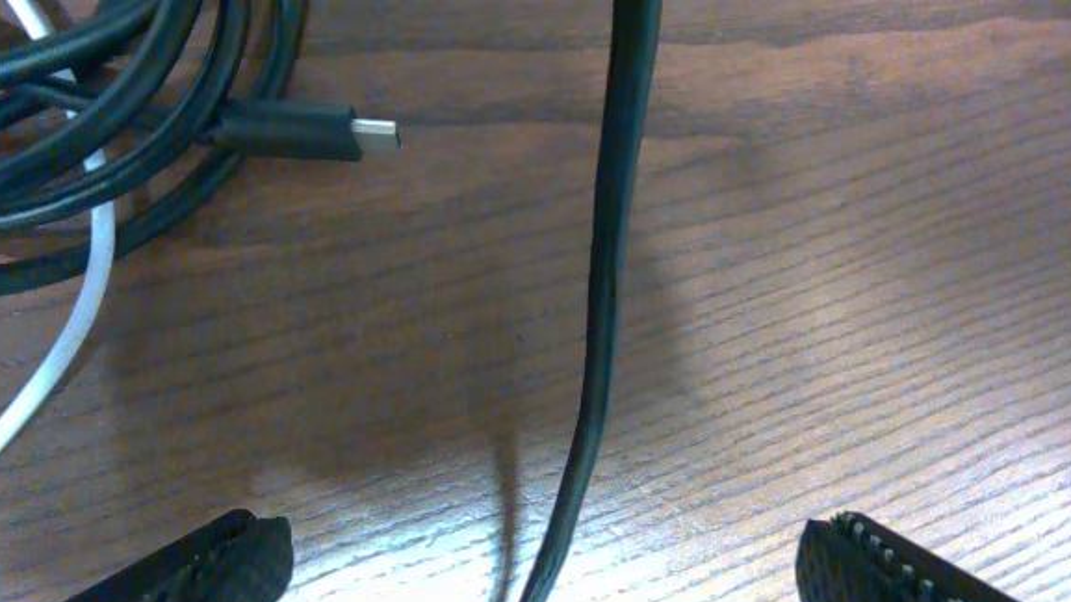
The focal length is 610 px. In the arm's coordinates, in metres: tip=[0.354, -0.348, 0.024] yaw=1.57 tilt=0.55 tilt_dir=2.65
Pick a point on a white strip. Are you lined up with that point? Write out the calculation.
White strip: pixel (51, 370)
Going straight down, the gripper lands at: (502, 502)
Gap right in the image ≈ -0.078 m
Gap up in the image ≈ 0.028 m
Image right, in the arm's axes = (cos(yaw), sin(yaw)) = (cos(1.57), sin(1.57)) = (0.001, 1.000)
Image up, in the arm's axes = (-sin(yaw), cos(yaw)) = (-1.000, 0.001)
Move = gap right × image right + gap up × image up = -0.078 × (0.001, 1.000) + 0.028 × (-1.000, 0.001) = (-0.028, -0.078) m
New position = tip + move = (0.354, -0.348) + (-0.028, -0.078) = (0.326, -0.426) m
Distance to move = √((-0.028)² + (-0.078)²) = 0.083 m
Lined up (within 0.02 m)? 0.083 ≥ 0.02, so no
